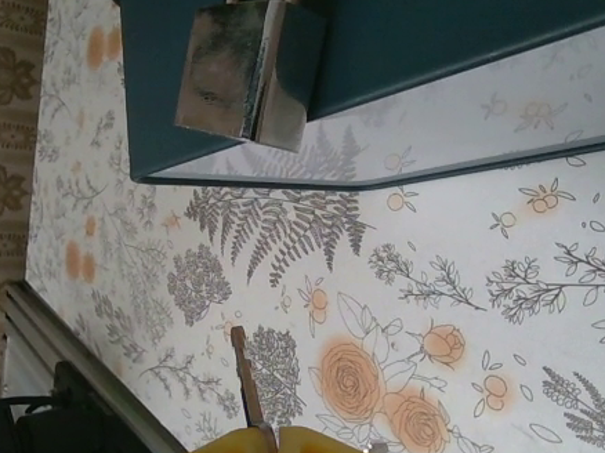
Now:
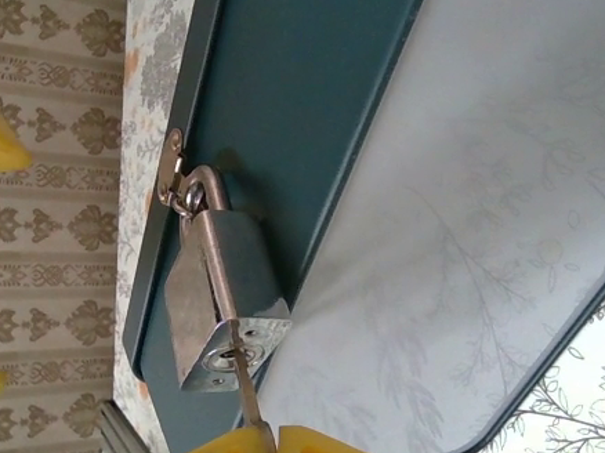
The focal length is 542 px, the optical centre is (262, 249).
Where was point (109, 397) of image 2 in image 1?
[19, 277]
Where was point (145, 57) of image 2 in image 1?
out of view
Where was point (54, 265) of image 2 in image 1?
out of view
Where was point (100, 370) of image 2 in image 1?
[6, 247]
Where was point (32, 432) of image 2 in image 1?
out of view
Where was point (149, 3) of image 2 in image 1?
out of view
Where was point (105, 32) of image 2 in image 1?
out of view
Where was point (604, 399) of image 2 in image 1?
out of view
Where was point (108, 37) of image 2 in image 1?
out of view
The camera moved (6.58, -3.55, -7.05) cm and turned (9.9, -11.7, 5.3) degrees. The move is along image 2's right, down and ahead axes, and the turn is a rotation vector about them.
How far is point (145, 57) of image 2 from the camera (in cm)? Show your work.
In image 1: out of view, so can't triangulate
Depth by eye ≈ 63.4 cm
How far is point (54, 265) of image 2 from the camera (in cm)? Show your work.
In image 1: out of view, so can't triangulate
Depth by eye ≈ 77.2 cm
